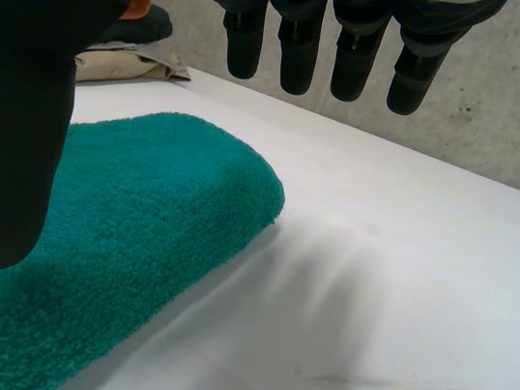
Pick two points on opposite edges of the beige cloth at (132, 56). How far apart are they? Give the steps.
Physical size ≈ 4.4 cm
Endpoints: (132, 44), (133, 77)
Apparent size = √((133 - 132)² + (77 - 44)²) = 33 px
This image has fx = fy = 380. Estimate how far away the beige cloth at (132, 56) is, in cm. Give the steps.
Distance = focal length × physical size / apparent size = 380 × 4.4 / 33 = 50.7 cm
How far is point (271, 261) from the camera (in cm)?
24.1
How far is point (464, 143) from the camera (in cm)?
55.1
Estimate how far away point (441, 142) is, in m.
0.57
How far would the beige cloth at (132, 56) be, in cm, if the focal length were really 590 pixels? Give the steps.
Distance = focal length × physical size / apparent size = 590 × 4.4 / 33 = 78.7 cm
